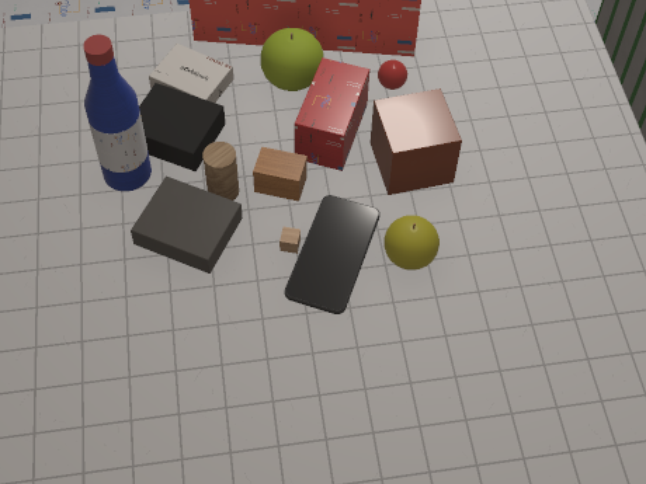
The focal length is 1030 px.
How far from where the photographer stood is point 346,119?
4.083 ft

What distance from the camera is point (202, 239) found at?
1198mm

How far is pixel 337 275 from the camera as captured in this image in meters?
1.20

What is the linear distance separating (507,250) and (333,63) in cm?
32.1

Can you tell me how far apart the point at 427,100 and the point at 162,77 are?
35.3 centimetres

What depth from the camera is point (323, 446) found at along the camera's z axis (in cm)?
109.9

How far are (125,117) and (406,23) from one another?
0.41 metres

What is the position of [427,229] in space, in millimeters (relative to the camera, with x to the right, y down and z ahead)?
(120, -15, 1180)

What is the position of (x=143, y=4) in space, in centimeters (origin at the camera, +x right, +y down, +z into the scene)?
(-41.0, -54.2, 232.4)

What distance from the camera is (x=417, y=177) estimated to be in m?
1.25

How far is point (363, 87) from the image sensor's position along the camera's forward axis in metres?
1.27

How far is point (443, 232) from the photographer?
1.25 meters

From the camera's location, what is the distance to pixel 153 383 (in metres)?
1.14

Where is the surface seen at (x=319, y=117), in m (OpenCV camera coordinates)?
(-0.004, -0.152, 1.246)

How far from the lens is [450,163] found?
49.06 inches

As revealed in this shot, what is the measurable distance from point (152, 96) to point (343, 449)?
51.3 centimetres
